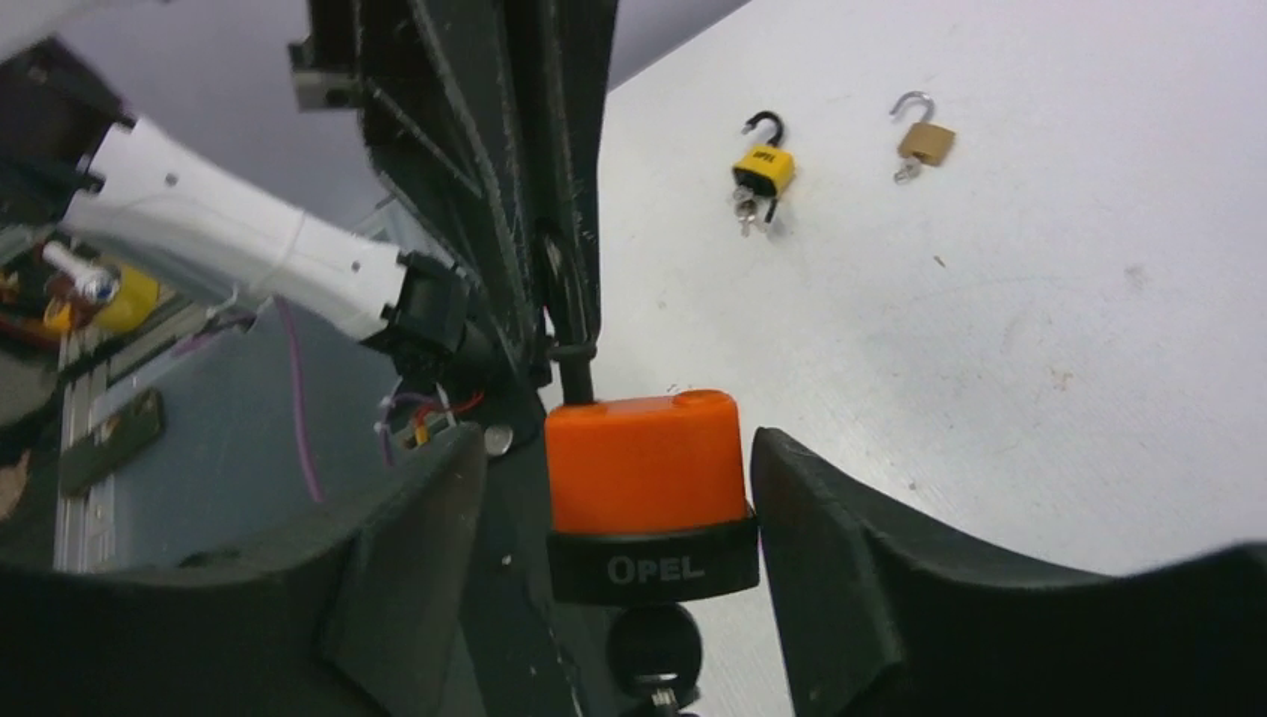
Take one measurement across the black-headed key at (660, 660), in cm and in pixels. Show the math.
Actual span ≈ 2.0 cm
Endpoints: (608, 660), (701, 660)
Span in pixels = 701 - 608 = 93 px
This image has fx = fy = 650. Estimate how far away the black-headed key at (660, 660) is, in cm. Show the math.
Distance = focal length · actual span / span in pixels = 650 · 2.0 / 93 = 14.0 cm
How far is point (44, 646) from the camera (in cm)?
3.4
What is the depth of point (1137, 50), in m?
0.534
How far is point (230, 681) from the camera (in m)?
0.050
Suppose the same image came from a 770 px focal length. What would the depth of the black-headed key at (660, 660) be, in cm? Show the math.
Distance = focal length · actual span / span in pixels = 770 · 2.0 / 93 = 16.6 cm
